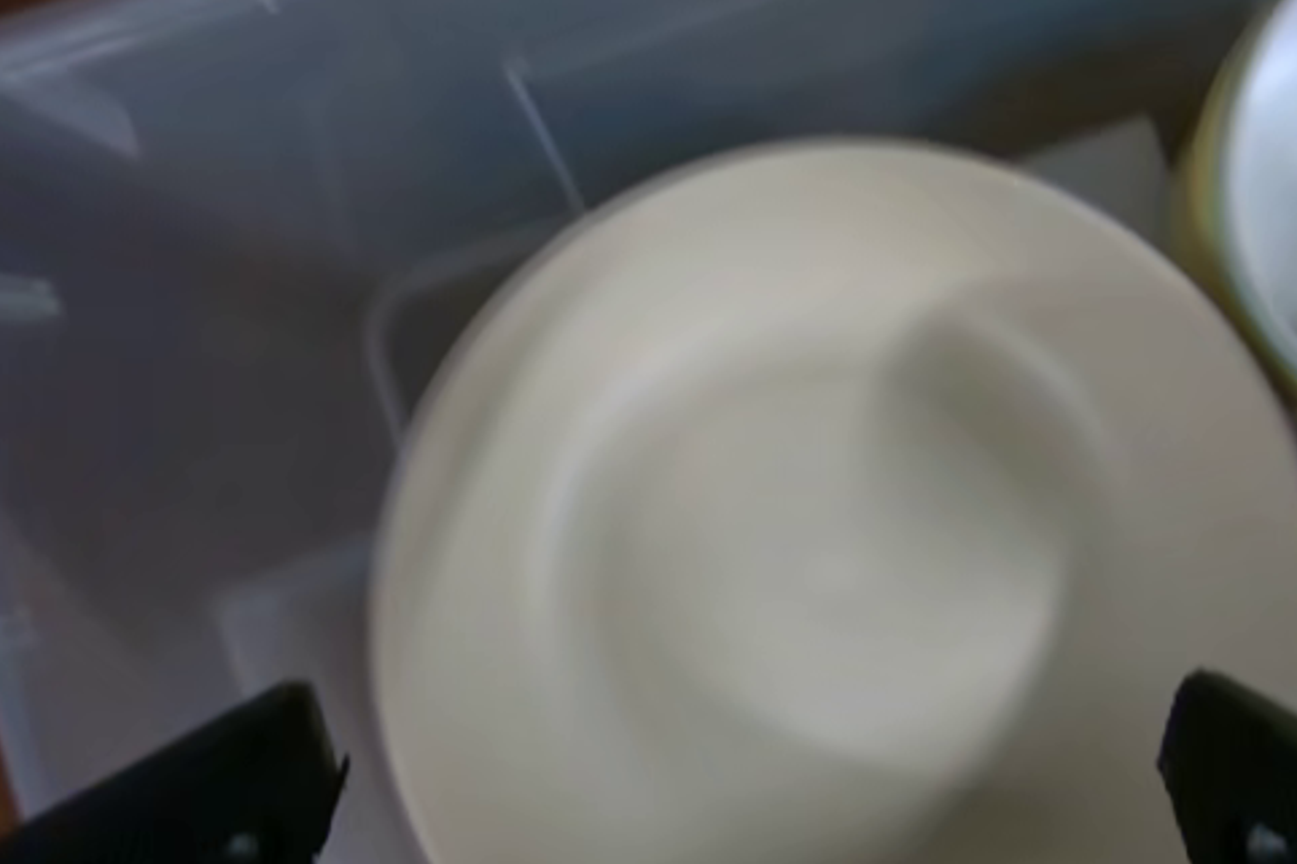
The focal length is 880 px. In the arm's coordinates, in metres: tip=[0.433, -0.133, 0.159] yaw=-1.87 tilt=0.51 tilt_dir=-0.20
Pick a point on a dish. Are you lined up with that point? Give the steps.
Dish: pixel (848, 507)
Spot straight below the gripper: (786, 568)
Error right in the picture ≈ 0.016 m
Error up in the picture ≈ 0.016 m
Picture right, in the arm's axes = (cos(yaw), sin(yaw)) = (cos(-1.87), sin(-1.87)) = (-0.295, -0.956)
Picture up, in the arm's axes = (-sin(yaw), cos(yaw)) = (0.956, -0.295)
Move = error right * picture right + error up * picture up = 0.016 * (-0.295, -0.956) + 0.016 * (0.956, -0.295) = (0.011, -0.020) m
Goal = tip + move = (0.433, -0.133) + (0.011, -0.020) = (0.444, -0.153) m
Length of the move = sqrt(0.011^2 + (-0.020)^2) = 0.023 m
Lined up (within 0.02 m)? 0.023 >= 0.02, so no
